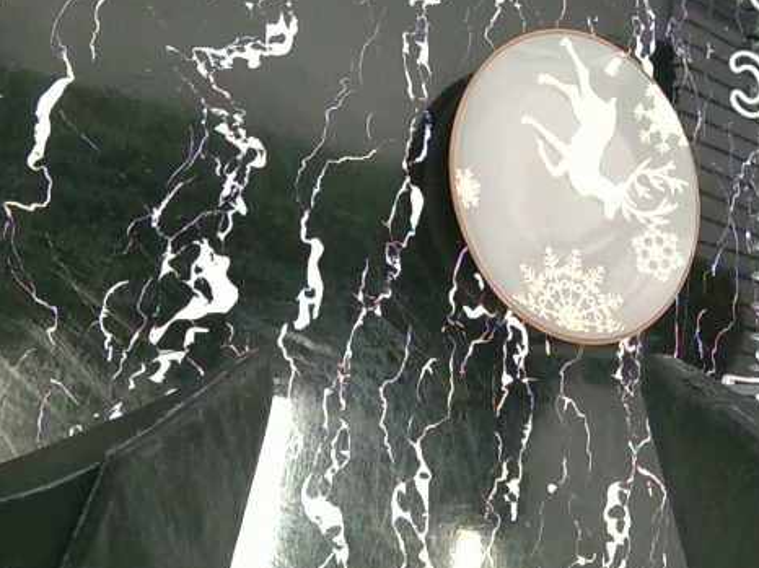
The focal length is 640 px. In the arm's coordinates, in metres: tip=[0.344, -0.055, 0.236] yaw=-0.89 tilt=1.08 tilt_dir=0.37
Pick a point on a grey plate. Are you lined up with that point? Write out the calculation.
Grey plate: at (570, 153)
Going straight down, the gripper lands at: (259, 365)
Offset right in the image ≈ 0.197 m
Offset up in the image ≈ 0.148 m
Image right, in the arm's axes = (cos(yaw), sin(yaw)) = (cos(-0.89), sin(-0.89)) = (0.629, -0.777)
Image up, in the arm's axes = (-sin(yaw), cos(yaw)) = (0.777, 0.629)
Move = offset right * image right + offset up * image up = 0.197 * (0.629, -0.777) + 0.148 * (0.777, 0.629) = (0.239, -0.060) m
Target = tip + move = (0.344, -0.055) + (0.239, -0.060) = (0.583, -0.115) m
Length of the move = sqrt(0.239^2 + (-0.060)^2) = 0.246 m
Lined up (within 0.02 m)? 0.246 >= 0.02, so no
